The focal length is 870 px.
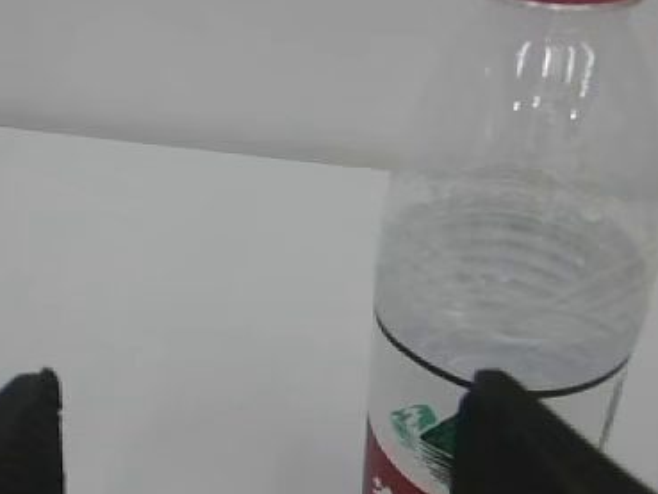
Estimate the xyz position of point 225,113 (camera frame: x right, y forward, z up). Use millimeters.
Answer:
(-65, 545, 84)

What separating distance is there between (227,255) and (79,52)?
0.186 m

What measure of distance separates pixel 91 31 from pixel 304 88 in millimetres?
137

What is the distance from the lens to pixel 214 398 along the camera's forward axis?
36.7 cm

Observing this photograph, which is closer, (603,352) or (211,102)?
(603,352)

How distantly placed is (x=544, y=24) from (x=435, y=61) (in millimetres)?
338

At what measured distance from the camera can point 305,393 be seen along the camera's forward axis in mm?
370

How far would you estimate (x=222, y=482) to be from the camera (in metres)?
0.330

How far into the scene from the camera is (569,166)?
0.616 ft

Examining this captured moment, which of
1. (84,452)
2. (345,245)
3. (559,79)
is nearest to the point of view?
(559,79)

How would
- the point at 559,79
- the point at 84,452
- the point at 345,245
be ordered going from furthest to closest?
1. the point at 345,245
2. the point at 84,452
3. the point at 559,79

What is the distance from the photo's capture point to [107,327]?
403 mm

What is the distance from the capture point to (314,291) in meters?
0.429

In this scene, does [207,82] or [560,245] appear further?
[207,82]

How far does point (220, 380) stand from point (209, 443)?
0.118 feet

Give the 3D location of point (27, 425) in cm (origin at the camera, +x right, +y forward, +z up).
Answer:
(-3.5, 10.1, -2.1)

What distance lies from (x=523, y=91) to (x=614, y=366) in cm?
6.7

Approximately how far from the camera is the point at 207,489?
1.072 feet

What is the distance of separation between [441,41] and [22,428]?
43.0 centimetres

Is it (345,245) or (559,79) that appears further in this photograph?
(345,245)

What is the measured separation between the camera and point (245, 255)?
0.453 metres

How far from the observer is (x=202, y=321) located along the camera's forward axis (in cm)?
40.7

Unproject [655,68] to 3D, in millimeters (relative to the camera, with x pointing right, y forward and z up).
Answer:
(173, 483, 96)
